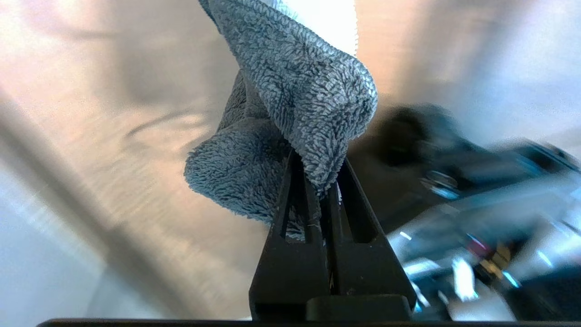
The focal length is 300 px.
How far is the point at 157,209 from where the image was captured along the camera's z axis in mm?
568

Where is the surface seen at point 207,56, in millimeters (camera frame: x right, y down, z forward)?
(-114, -152, 403)

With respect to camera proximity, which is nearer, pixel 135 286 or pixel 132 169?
pixel 132 169

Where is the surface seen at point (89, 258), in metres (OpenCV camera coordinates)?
(-0.332, 0.149, 0.484)

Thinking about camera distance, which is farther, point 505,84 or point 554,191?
point 505,84

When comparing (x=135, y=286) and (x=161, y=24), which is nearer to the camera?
(x=161, y=24)

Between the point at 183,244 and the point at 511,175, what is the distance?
0.61 meters

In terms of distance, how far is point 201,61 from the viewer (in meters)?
0.40

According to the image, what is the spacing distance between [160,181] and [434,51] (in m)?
0.51

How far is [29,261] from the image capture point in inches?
14.52

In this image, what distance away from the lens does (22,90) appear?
1.219 ft

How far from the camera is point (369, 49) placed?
1.488 feet

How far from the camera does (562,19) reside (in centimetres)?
49.7

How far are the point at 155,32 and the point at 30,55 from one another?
145mm

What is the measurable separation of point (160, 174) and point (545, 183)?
0.56m

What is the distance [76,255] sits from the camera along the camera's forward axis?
455mm

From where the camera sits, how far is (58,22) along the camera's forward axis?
0.34m

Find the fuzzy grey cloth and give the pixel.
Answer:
[308,91]
